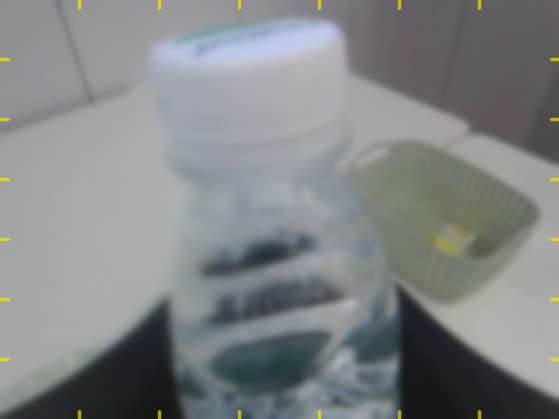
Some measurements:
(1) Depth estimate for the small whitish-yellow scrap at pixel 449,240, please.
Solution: 55.0 centimetres
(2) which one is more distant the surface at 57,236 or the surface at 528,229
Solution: the surface at 57,236
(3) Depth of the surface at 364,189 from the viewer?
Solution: 60.4 centimetres
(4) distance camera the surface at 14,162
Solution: 75.5 centimetres
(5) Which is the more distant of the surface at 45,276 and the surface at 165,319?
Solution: the surface at 45,276
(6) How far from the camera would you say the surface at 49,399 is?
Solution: 6.6 centimetres
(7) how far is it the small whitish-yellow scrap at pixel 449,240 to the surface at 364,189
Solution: 12.9 centimetres
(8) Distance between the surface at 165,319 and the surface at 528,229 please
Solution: 46.6 centimetres
